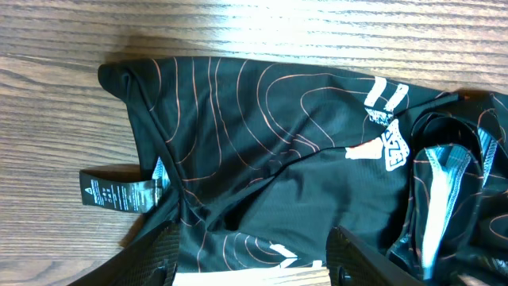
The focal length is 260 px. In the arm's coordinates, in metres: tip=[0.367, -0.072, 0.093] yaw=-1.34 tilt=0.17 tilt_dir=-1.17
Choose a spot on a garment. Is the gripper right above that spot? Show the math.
Garment: at (302, 149)
Where the gripper would land: (234, 148)
Gap right in the picture ≈ 0.049 m
Gap up in the picture ≈ -0.009 m
Picture right, in the arm's axes = (cos(yaw), sin(yaw)) = (cos(-1.34), sin(-1.34)) = (0.229, -0.973)
Picture up, in the arm's axes = (-sin(yaw), cos(yaw)) = (0.973, 0.229)
Move = gap right × picture right + gap up × picture up = 0.049 × (0.229, -0.973) + (-0.009) × (0.973, 0.229) = (0.002, -0.050) m
Target = tip + move = (0.367, -0.072) + (0.002, -0.050) = (0.369, -0.122) m
Length of the move = √(0.002² + (-0.050)²) = 0.050 m
Lined up (within 0.02 m)? 0.050 ≥ 0.02, so no
